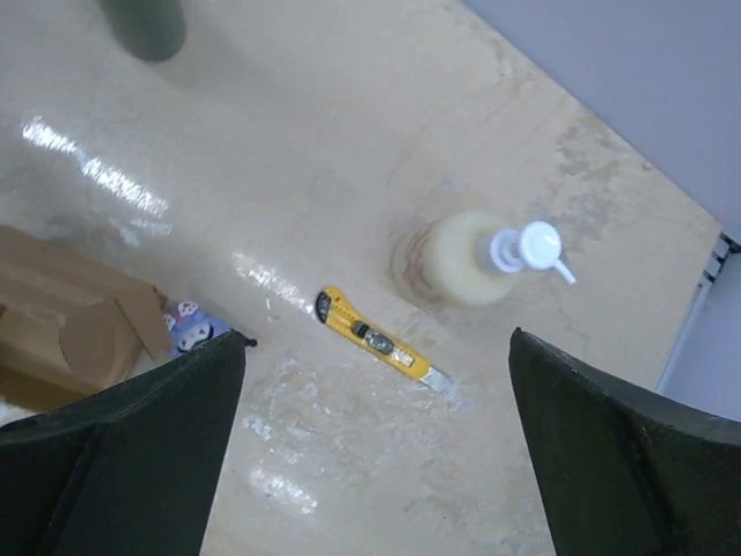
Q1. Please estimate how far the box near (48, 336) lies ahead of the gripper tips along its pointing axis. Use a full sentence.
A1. In the gripper's forward direction, the gap from the tips to the box near (48, 336) measures 12.0 centimetres.

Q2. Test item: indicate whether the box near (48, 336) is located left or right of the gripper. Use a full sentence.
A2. To line up with the box near (48, 336), the gripper must shift left.

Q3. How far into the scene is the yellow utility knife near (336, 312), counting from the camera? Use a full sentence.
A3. The camera sees the yellow utility knife at a depth of 42.3 centimetres.

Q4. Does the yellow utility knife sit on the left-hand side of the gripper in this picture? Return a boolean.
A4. True

